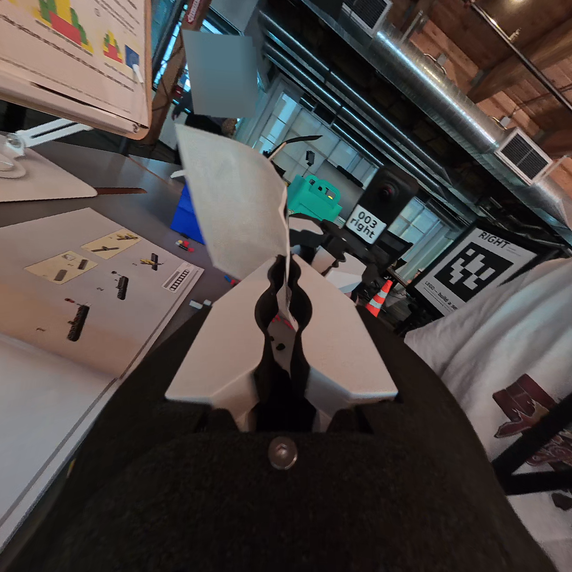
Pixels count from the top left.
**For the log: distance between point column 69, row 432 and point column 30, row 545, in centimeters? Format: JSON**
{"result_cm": 13.5}

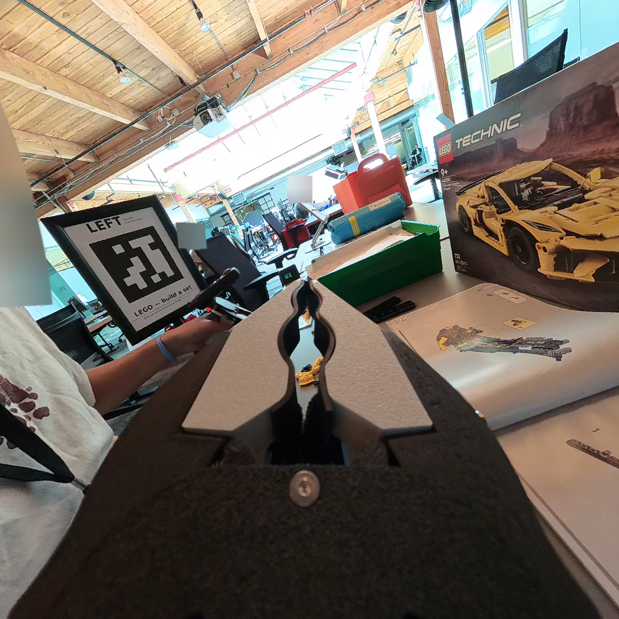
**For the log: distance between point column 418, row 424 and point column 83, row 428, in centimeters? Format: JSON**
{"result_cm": 40.8}

